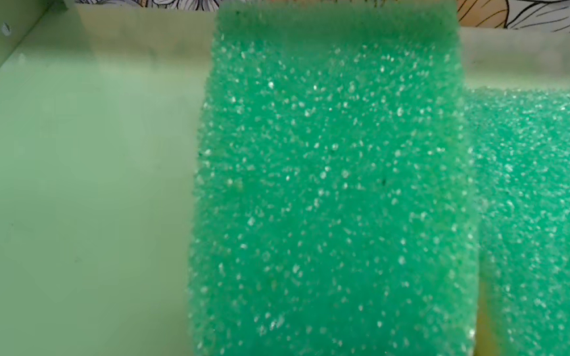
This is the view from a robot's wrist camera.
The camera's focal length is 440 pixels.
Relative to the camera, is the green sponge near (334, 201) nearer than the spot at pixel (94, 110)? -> Yes.
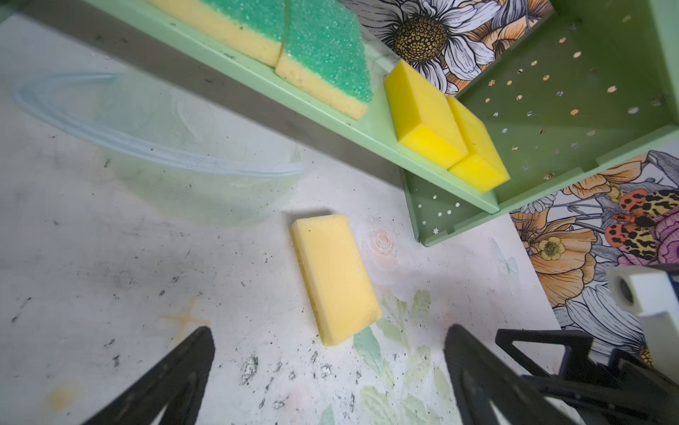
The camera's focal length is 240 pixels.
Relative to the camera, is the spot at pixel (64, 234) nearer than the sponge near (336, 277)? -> Yes.
